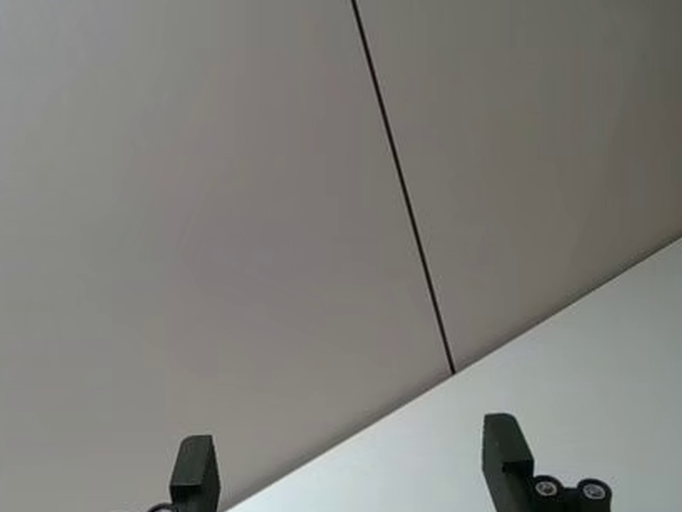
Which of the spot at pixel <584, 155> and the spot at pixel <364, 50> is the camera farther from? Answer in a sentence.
Out of the spot at pixel <584, 155> and the spot at pixel <364, 50>, the one further from the camera is the spot at pixel <584, 155>.
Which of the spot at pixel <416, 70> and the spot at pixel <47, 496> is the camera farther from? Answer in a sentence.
Out of the spot at pixel <416, 70> and the spot at pixel <47, 496>, the one further from the camera is the spot at pixel <416, 70>.
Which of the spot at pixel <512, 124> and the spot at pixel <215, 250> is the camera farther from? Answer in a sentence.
Out of the spot at pixel <512, 124> and the spot at pixel <215, 250>, the one further from the camera is the spot at pixel <512, 124>.
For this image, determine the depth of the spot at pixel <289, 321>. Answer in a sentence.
The spot at pixel <289, 321> sits 53.4 centimeters from the camera.
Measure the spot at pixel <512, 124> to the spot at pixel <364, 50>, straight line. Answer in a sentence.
The spot at pixel <364, 50> lies at a distance from the spot at pixel <512, 124> of about 17.0 centimeters.
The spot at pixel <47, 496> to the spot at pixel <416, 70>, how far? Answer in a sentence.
The spot at pixel <416, 70> lies at a distance from the spot at pixel <47, 496> of about 43.1 centimeters.
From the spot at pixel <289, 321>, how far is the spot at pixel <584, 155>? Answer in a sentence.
As the crow flies, the spot at pixel <289, 321> to the spot at pixel <584, 155> is 34.7 centimeters.
